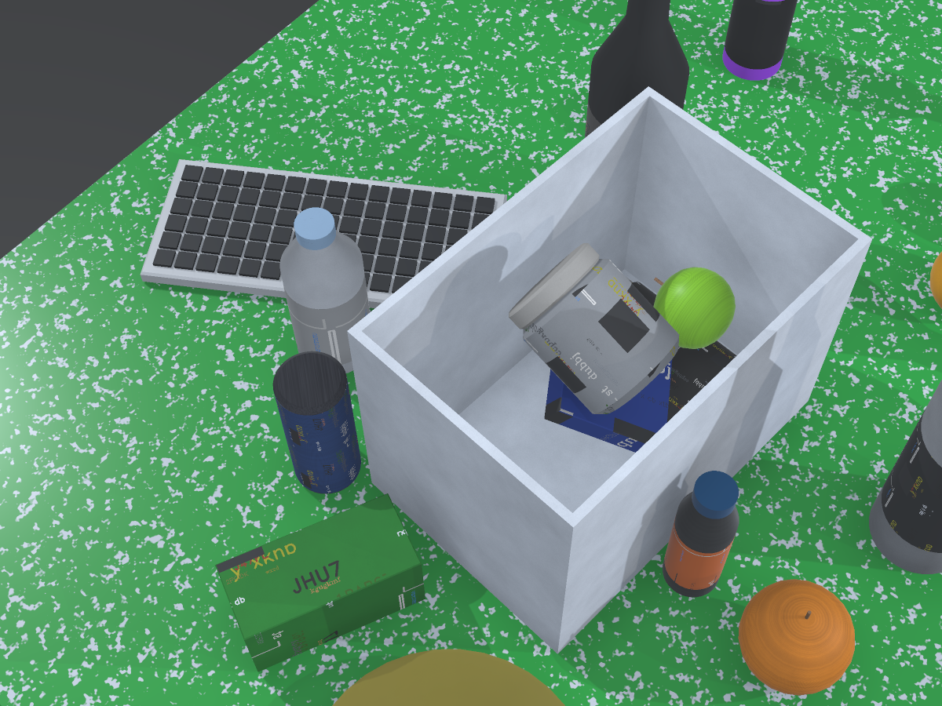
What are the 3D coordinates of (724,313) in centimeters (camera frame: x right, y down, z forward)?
(18.6, -2.9, 99.3)

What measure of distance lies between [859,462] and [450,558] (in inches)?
13.11

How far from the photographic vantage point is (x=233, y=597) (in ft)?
3.122

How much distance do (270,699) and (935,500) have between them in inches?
19.31

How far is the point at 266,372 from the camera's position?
1.129m

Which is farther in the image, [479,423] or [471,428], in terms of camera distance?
[479,423]

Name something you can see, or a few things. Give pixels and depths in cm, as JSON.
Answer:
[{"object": "bottle", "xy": [702, 535], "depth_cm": 93.4}]

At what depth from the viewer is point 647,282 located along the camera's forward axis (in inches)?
45.79

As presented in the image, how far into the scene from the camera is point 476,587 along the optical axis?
1.026 metres

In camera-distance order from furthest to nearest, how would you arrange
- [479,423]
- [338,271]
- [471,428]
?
[479,423] > [338,271] > [471,428]

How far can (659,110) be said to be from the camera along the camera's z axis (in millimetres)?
996

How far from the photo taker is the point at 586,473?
1072mm

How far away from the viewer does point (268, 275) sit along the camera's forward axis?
116.0 centimetres

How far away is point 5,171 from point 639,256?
4.820 ft

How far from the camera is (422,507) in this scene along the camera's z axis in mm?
1013

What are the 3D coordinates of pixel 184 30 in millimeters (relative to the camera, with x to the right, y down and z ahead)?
(-515, -578, 2439)

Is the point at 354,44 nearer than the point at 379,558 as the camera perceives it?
No

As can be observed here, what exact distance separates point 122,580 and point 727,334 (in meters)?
0.520
